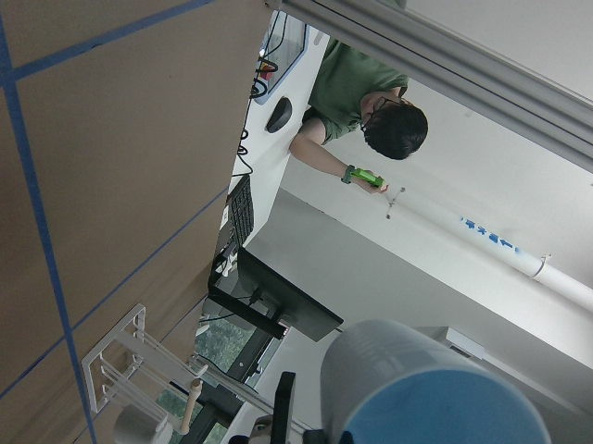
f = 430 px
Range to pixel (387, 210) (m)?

2.62m

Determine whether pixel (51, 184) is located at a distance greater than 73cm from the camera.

no

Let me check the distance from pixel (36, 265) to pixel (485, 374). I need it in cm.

43cm

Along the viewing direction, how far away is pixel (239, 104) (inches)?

27in

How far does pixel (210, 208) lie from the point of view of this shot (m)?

0.83m

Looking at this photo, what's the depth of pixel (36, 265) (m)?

0.44m

